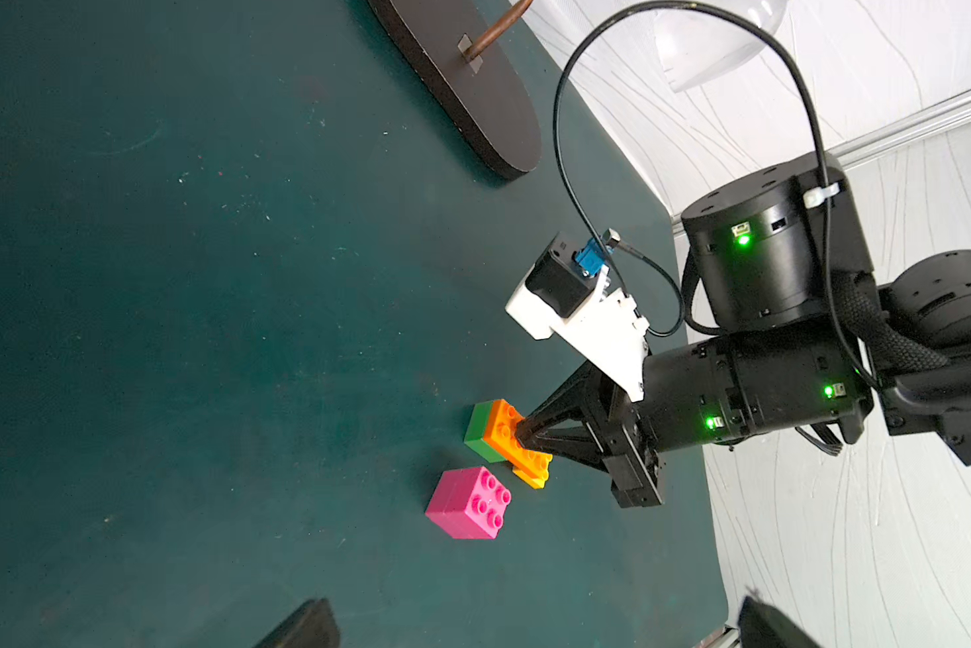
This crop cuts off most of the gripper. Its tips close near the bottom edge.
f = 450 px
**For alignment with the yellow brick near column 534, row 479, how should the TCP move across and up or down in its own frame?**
0.6 cm to the left, 14.2 cm down

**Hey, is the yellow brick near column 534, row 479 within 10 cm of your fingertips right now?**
no

